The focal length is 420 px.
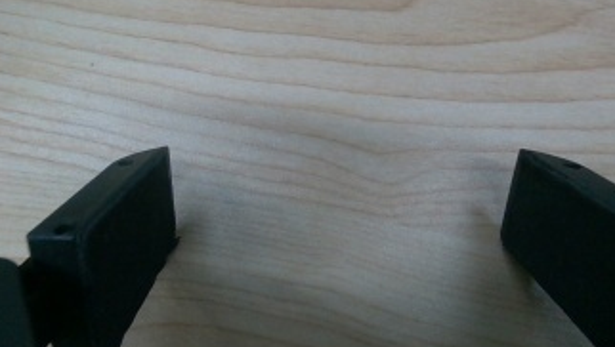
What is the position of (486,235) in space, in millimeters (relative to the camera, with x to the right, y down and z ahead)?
(43, 15, 103)

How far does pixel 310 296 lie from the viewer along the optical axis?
9.6 cm

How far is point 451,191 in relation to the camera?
4.22 inches

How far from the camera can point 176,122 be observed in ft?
0.38

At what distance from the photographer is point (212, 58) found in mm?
124

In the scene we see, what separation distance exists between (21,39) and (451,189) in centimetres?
13.8

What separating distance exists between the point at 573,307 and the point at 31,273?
3.47 inches

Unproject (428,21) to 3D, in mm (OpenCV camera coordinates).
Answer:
(39, -49, 132)

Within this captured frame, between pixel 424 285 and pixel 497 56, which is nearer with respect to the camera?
pixel 424 285

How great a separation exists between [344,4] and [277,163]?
2.42 inches

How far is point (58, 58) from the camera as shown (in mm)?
124

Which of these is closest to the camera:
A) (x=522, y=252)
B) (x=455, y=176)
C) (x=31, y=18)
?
(x=522, y=252)

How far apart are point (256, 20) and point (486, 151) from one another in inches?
3.15

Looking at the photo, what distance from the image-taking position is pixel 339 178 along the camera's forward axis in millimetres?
108

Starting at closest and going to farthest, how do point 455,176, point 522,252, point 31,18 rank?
point 522,252 → point 455,176 → point 31,18

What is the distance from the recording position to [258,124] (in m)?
0.12

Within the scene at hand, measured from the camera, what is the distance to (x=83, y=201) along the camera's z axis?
66 mm

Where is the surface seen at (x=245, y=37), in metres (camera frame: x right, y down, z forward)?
(-0.019, -0.043, 0.128)

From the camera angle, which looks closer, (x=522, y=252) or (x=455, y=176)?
(x=522, y=252)

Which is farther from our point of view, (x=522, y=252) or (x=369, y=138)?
(x=369, y=138)

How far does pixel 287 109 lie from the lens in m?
0.12

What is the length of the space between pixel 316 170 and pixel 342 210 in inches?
0.50

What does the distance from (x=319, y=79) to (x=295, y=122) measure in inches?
0.66
